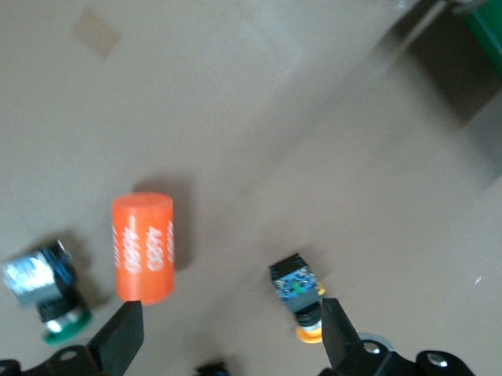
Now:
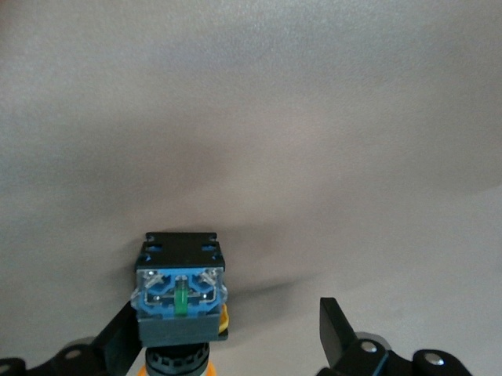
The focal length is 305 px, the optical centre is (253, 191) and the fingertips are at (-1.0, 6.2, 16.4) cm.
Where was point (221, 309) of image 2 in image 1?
[315, 284]
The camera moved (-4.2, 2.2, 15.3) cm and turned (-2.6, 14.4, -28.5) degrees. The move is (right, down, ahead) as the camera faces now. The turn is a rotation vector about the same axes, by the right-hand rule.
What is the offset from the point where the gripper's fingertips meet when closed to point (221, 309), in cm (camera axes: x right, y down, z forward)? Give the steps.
Same point in image 1: (315, 284)
Lens distortion: small
With the camera's turn undone = (315, 284) rotated by (2.6, -14.4, 28.5) degrees = (193, 269)
Disparity in y = 269 - 309 = -40 px
Pixels from centre = 269 - 191 = 78 px
Depth = (focal length × move down - pixels from centre × move ahead) / disparity = (305 × 2.2 - 78 × 15.3) / (-40) = (671 - 1193.4) / (-40) = -522.4 / (-40) = 13.1 cm
Right of the camera = (x - centre x) × depth / focal length = (221 - 253) × 13.1 / 305 = -1.4 cm
Down from the camera = (y - centre y) × depth / focal length = (309 - 191) × 13.1 / 305 = 5.1 cm
From the fingertips = (right, down, depth) - fingertips = (-1.4, 5.1, 13.1) - (-1.0, 6.2, 16.4) = (-0.4, -1.1, -3.3) cm
Is that point where the fingertips would close? maybe
